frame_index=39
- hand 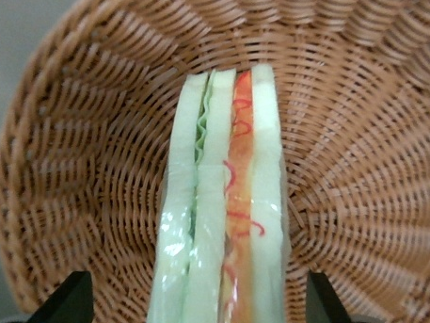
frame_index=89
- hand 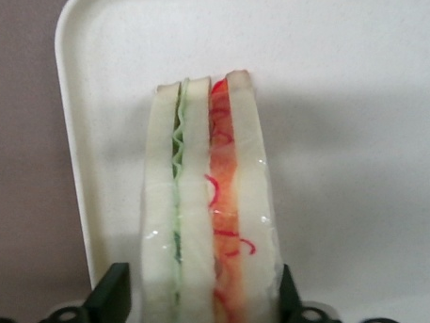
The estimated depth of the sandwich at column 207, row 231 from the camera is 5.2 inches.
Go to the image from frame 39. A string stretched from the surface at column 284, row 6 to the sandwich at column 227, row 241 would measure 4.9 inches.
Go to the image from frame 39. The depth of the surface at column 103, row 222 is 9.2 inches.
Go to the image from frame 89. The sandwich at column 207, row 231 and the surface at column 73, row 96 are 4.0 inches apart.
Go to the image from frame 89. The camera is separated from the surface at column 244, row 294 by 4.8 inches.
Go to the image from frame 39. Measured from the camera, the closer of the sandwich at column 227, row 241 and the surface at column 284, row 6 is the sandwich at column 227, row 241.
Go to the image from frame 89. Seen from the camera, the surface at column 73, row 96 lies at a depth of 7.2 inches.
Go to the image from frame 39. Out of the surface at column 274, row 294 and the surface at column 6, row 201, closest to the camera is the surface at column 274, row 294.
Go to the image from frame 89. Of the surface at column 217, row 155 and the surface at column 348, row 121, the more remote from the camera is the surface at column 348, row 121.
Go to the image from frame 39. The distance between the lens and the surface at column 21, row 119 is 7.1 inches.
